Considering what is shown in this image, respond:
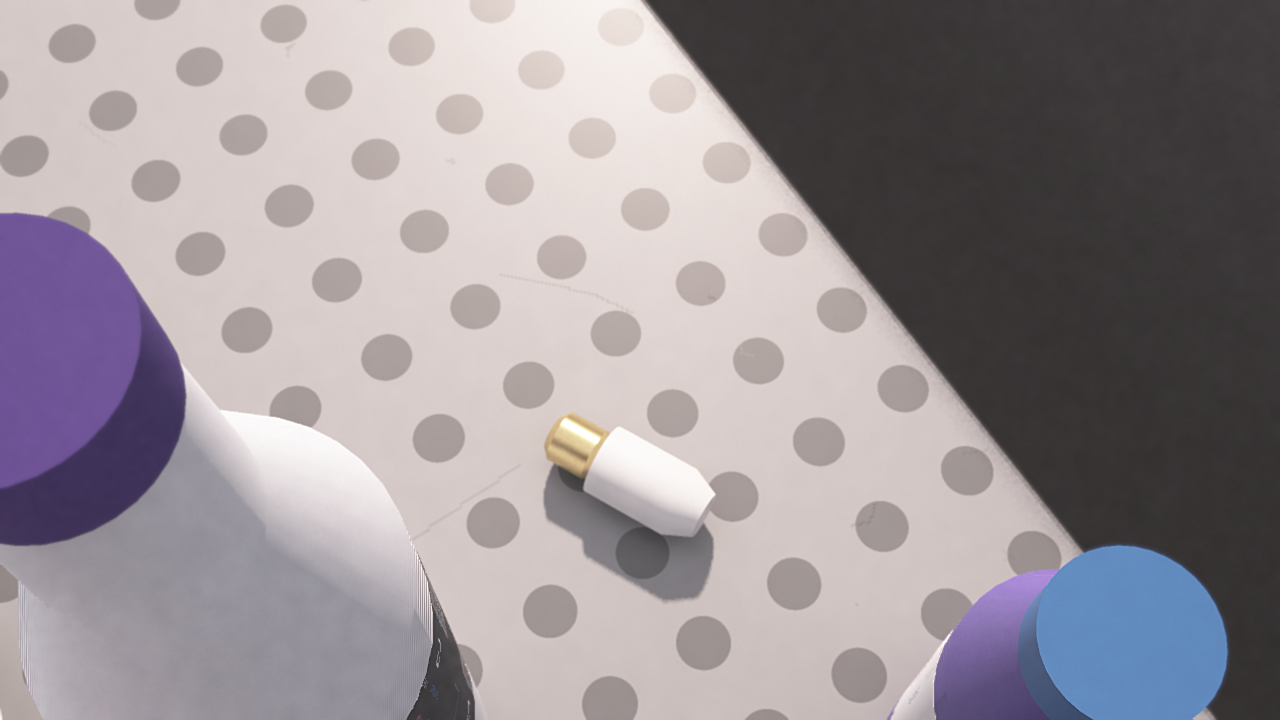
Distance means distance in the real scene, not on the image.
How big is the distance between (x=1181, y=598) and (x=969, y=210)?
35.0 cm

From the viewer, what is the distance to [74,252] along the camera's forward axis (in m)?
0.157

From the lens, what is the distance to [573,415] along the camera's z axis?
0.384 m

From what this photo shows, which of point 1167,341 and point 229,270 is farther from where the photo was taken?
point 1167,341

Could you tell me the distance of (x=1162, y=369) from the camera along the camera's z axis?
0.523 meters

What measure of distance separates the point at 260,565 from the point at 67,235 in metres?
0.059

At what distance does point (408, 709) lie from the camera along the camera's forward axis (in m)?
0.252

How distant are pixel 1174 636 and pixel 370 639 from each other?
125mm

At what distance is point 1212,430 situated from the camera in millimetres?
516

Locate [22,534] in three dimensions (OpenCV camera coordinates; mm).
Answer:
(-63, 18, 159)

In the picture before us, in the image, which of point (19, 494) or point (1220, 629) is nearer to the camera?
point (19, 494)

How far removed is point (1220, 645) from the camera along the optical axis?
0.247m

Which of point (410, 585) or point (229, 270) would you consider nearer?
point (410, 585)

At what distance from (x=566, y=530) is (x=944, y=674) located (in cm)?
12.6

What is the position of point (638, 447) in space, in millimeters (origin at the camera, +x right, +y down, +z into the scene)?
(0, 21, 377)

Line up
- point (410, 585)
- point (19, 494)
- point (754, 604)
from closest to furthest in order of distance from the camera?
point (19, 494)
point (410, 585)
point (754, 604)

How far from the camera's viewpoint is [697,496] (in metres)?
0.373

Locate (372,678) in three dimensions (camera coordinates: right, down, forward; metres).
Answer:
(-0.039, 0.047, 0.229)

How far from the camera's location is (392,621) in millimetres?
231

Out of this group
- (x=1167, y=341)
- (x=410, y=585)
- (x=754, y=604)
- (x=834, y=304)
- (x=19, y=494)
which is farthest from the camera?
(x=1167, y=341)

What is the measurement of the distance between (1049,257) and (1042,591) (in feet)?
1.037

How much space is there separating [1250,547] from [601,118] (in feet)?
0.898

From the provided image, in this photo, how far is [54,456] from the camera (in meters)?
0.148
